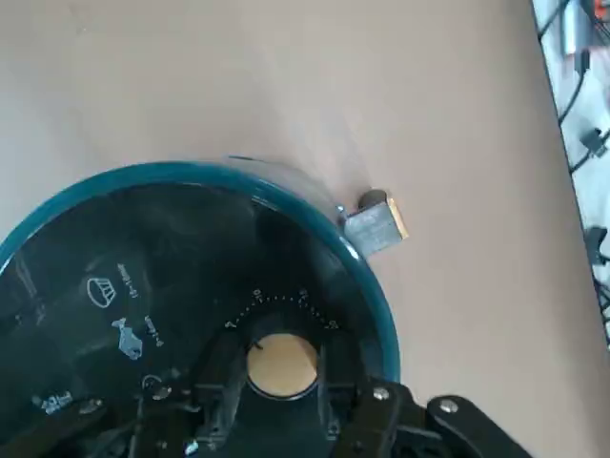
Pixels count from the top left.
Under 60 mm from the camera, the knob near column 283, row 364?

no

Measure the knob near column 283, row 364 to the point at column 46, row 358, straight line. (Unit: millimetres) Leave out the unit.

115

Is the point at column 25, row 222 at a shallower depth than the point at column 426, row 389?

yes

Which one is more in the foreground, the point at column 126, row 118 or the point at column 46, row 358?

point at column 46, row 358

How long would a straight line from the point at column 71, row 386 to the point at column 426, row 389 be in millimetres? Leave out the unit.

408

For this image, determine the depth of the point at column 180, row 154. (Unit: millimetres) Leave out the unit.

415

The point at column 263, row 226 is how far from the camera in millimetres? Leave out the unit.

165

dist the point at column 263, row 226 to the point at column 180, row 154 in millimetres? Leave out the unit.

291

